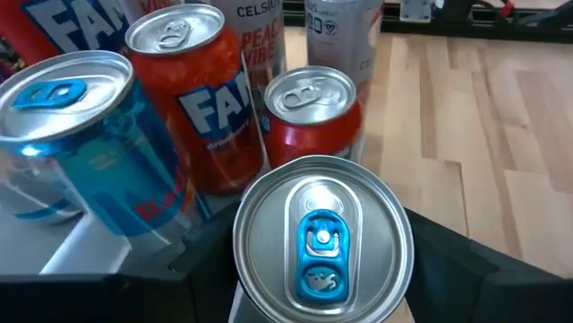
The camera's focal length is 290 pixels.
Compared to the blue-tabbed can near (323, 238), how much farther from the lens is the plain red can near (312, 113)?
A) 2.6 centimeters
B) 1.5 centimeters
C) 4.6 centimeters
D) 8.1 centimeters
D
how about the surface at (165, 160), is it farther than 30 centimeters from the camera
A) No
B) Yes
A
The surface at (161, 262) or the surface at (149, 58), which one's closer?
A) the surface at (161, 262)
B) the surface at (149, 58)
A
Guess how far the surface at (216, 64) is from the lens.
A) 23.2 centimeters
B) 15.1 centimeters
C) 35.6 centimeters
B
